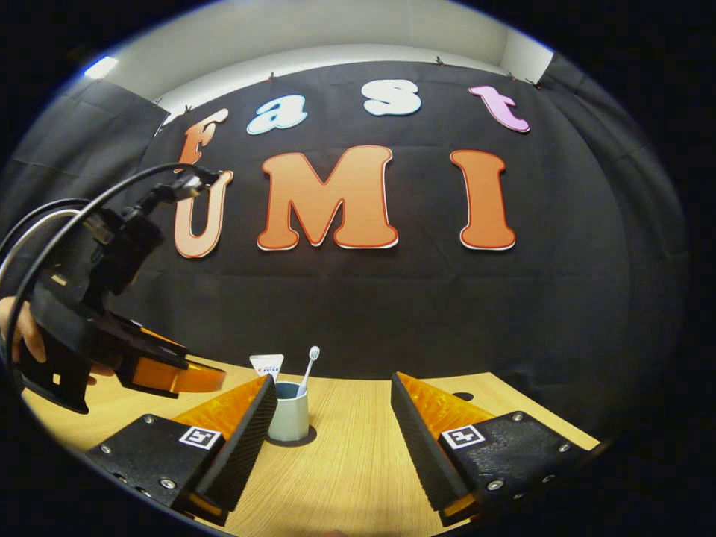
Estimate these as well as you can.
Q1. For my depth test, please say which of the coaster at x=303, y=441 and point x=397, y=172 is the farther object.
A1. point x=397, y=172

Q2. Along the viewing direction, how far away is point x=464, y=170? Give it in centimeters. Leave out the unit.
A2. 52

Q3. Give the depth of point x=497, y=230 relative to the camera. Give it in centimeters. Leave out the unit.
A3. 51

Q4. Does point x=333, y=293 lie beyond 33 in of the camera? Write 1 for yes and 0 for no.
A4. 0

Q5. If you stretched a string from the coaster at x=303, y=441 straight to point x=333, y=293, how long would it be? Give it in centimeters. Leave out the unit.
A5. 38

